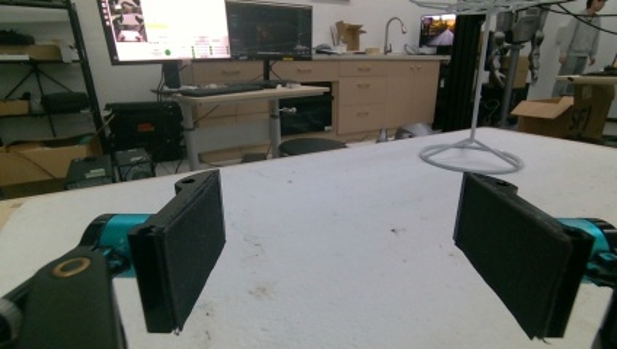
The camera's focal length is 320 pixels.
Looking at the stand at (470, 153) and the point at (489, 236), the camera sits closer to the point at (489, 236).
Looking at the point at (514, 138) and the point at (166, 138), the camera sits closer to the point at (514, 138).
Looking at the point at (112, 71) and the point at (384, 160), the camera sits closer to the point at (384, 160).
